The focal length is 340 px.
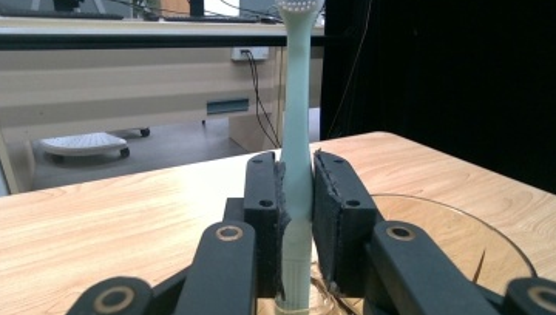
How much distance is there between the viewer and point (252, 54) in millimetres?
1524

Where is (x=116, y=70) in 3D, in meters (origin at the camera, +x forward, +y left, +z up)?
(1.277, 0.633, 0.342)

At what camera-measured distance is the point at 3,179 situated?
3.891ft

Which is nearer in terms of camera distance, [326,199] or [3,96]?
[326,199]

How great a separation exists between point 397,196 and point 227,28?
4.181ft

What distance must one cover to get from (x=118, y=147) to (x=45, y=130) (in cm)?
61.3

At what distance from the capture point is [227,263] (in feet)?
0.202

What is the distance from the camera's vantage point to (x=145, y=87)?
135.7 centimetres

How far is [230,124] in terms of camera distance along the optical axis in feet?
7.326

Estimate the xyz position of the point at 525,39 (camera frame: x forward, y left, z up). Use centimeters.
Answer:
(105.5, -75.1, 35.9)

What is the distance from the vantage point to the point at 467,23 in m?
1.208

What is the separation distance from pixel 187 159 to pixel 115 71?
72.0 cm

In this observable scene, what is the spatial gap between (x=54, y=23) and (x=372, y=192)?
3.928ft

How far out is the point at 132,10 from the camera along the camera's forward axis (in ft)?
5.369

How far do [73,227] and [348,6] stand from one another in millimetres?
1366

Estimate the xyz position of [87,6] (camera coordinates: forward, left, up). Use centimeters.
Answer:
(156.0, 92.0, 72.7)

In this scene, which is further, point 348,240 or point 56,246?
point 56,246

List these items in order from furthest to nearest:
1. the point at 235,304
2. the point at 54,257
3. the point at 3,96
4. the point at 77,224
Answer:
the point at 3,96
the point at 77,224
the point at 54,257
the point at 235,304

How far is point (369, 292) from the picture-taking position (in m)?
0.078

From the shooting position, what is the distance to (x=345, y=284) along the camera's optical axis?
8.2 centimetres

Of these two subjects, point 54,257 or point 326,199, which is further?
point 54,257

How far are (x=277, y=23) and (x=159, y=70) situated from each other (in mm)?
626

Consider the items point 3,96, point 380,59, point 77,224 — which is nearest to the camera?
point 77,224
